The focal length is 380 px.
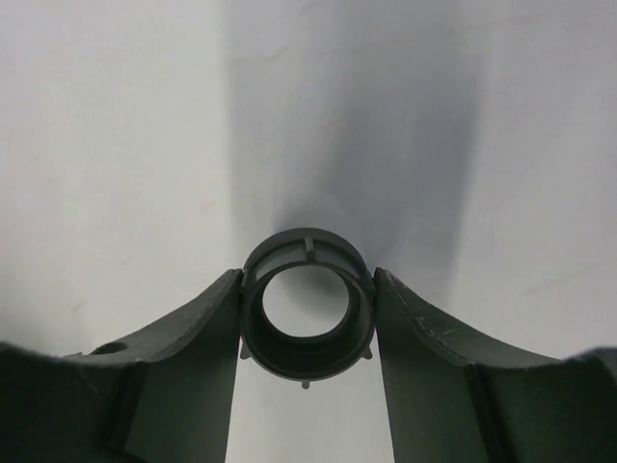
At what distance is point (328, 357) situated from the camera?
146 mm

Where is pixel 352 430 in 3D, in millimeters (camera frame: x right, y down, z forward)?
(26, 119, 216)

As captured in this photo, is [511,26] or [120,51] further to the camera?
[120,51]

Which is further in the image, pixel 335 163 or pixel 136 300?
pixel 136 300

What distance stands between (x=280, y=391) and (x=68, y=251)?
0.533ft

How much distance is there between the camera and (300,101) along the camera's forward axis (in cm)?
17.4

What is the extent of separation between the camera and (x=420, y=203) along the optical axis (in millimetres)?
169

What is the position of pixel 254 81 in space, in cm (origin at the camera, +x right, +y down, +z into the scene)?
(-2.6, -7.0, 17.8)

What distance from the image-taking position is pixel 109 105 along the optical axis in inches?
8.09

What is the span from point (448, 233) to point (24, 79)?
25.1 centimetres

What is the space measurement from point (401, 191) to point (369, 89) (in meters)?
0.047

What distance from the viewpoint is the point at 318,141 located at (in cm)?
17.6

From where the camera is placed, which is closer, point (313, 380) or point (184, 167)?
point (313, 380)

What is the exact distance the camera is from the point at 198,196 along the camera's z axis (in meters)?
0.203

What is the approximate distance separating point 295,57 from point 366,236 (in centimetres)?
8.9

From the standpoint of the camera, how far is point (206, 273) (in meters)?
0.215

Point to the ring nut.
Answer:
(308, 360)

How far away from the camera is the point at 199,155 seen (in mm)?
197
